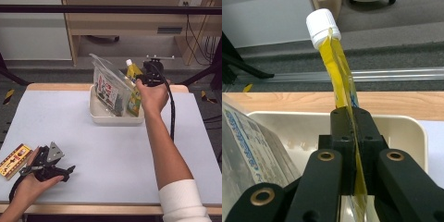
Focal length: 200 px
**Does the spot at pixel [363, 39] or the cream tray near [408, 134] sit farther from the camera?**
The spot at pixel [363, 39]

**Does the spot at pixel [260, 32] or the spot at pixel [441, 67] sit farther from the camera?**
The spot at pixel [260, 32]

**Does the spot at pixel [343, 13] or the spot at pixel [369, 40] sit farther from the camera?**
The spot at pixel [343, 13]

